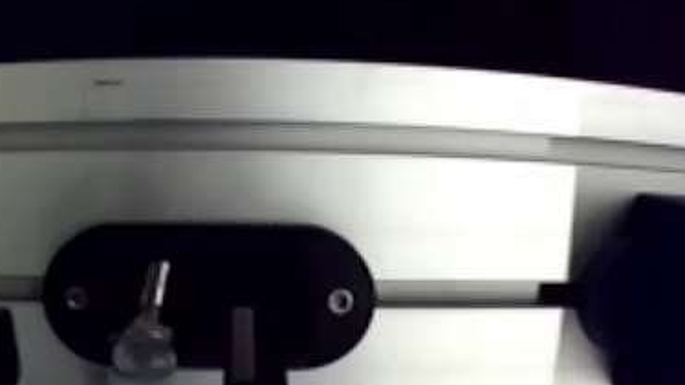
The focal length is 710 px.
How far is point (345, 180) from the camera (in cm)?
21.8
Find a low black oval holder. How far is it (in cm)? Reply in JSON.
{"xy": [286, 272], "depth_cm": 21.2}
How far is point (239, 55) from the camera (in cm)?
21.2
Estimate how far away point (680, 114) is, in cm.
21.3
